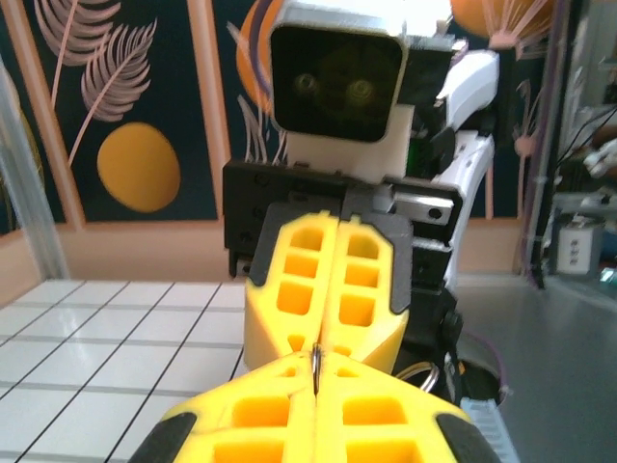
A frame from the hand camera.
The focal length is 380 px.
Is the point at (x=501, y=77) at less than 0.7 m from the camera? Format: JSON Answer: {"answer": true}
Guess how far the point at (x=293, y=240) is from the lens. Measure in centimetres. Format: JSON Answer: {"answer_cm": 13.2}
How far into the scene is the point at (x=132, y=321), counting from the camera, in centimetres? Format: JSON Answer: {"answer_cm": 65.4}
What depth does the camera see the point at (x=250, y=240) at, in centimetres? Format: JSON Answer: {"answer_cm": 17.1}
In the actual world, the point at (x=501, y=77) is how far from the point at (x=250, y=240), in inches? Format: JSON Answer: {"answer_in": 15.4}
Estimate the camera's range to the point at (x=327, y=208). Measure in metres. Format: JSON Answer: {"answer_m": 0.147}
